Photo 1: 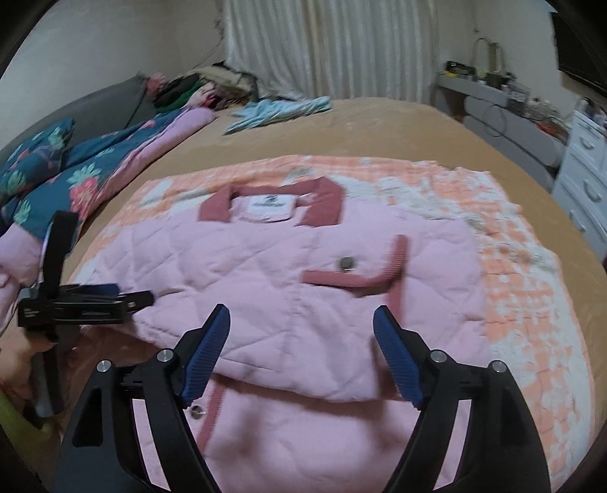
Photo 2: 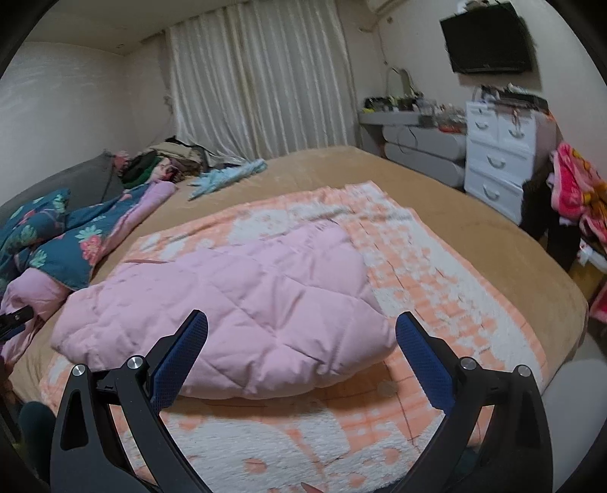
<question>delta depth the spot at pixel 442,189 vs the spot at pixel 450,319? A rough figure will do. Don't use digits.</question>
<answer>thirty-nine centimetres</answer>
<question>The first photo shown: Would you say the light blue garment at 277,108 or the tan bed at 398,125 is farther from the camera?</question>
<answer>the light blue garment</answer>
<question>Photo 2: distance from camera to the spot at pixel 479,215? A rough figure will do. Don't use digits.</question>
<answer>forty-nine centimetres</answer>
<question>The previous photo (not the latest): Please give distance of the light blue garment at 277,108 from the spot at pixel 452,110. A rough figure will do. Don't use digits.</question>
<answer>two hundred twenty-five centimetres</answer>
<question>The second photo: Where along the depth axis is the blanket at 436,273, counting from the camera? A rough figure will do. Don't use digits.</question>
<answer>thirty-six centimetres</answer>
